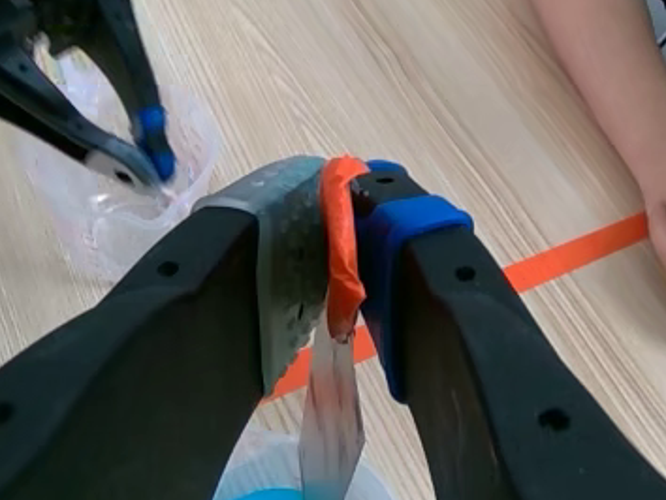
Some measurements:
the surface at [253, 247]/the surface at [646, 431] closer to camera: the surface at [253, 247]
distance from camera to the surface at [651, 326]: 47.9cm
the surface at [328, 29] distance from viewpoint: 57.5cm
